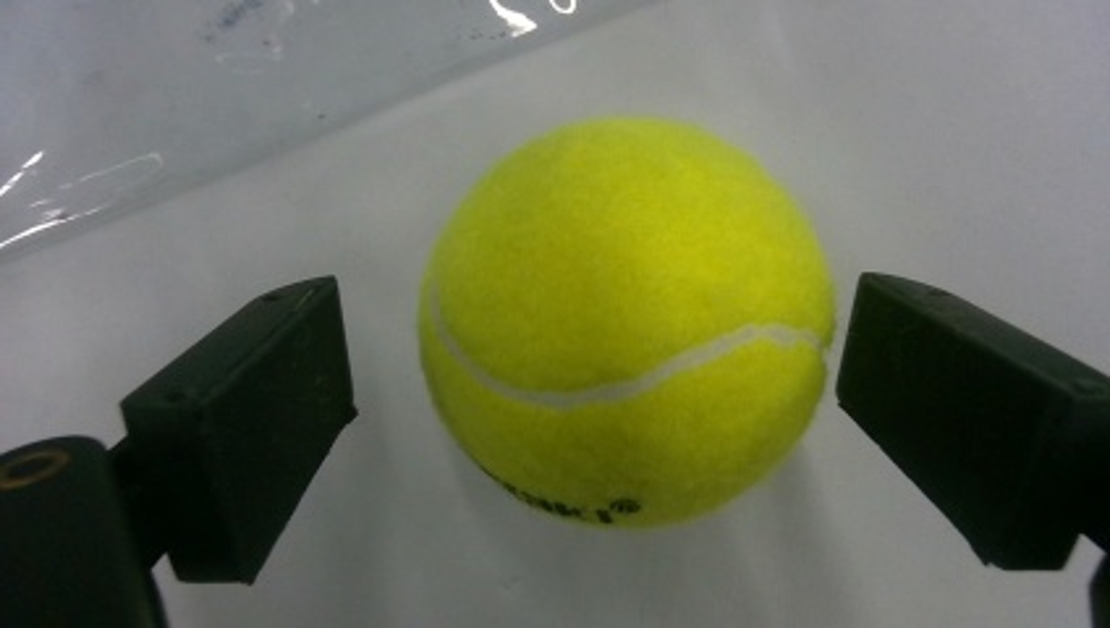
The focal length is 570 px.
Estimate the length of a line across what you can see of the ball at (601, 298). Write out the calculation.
Actual span ≈ 5.6 cm
Edges: (482, 179), (771, 468)
Span in pixels = √((771 - 482)² + (468 - 179)²) = 409 px
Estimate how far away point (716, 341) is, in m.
0.067
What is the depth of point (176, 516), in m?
0.063
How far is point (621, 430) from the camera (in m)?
0.069
